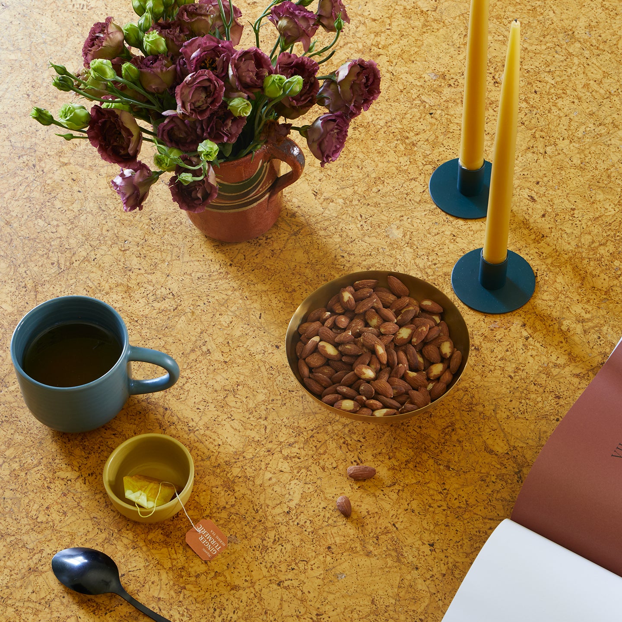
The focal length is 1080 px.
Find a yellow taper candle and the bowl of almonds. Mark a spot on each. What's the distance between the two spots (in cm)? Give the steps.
Yellow taper candle: at (504, 155), depth ≈ 85.8 cm
Bowl of almonds: at (377, 346), depth ≈ 90.2 cm
Gap in the image plane ≈ 18.2 cm
Depth gap = 90.2 − 85.8 = 4.4 cm
Distance = √(gap in the image plane² + depth gap²) = √(18.2² + 4.4²) = 18.7 cm
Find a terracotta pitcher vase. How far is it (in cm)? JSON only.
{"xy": [250, 193], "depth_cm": 95.3}
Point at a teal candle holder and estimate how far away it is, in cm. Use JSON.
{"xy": [493, 282], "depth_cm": 96.9}
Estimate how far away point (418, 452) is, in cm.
89.7
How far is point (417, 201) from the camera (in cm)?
104.0
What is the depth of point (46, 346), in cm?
88.0
